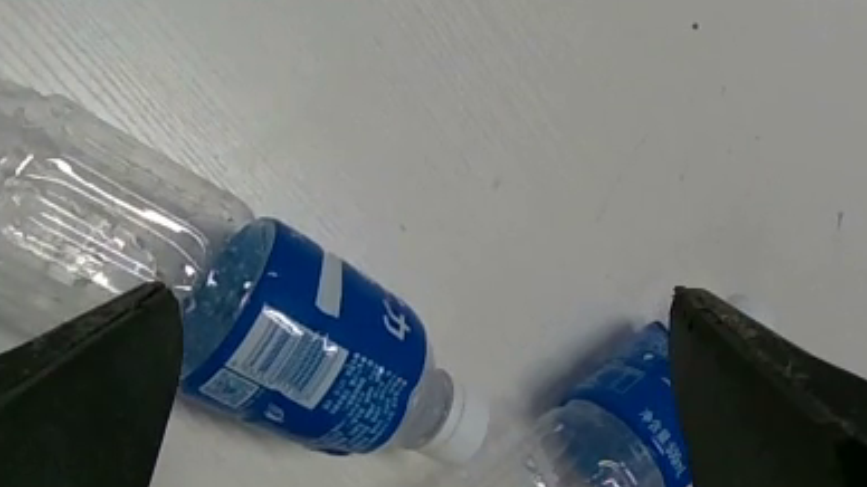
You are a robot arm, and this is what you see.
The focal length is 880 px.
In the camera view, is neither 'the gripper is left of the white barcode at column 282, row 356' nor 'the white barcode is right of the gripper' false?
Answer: No
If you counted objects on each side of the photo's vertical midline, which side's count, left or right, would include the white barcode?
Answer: Left
